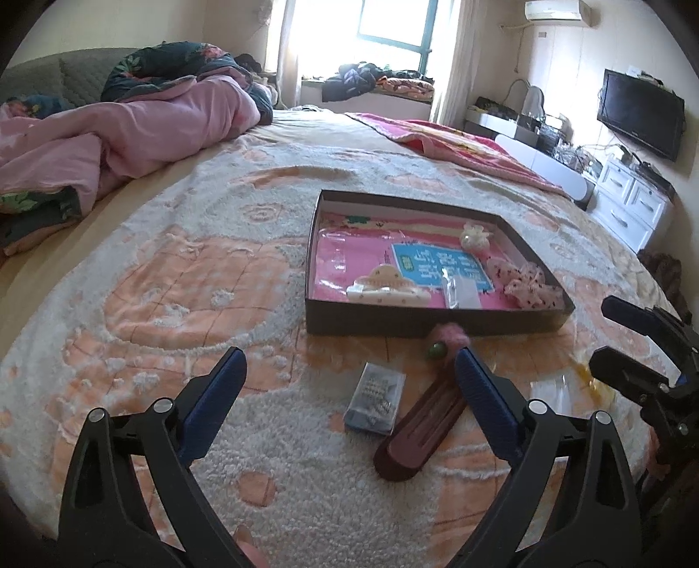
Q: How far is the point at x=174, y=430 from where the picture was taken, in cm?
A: 5.8cm
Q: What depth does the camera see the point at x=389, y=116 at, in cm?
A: 241.3cm
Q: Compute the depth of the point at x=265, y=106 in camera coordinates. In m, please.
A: 0.946m
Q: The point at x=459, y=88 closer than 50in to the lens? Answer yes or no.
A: no
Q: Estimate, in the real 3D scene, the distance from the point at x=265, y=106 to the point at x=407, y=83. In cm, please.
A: 209.0cm
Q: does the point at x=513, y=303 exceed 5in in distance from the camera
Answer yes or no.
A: yes
